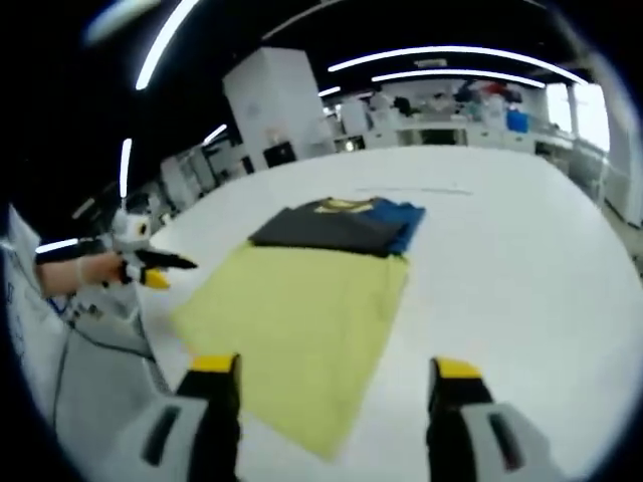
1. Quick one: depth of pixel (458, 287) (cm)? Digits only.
20.8
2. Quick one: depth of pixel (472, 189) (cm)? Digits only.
38.6
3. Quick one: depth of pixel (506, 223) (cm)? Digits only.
26.4
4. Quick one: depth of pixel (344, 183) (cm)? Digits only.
61.4
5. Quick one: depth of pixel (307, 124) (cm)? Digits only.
261.0
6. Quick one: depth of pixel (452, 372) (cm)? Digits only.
8.1
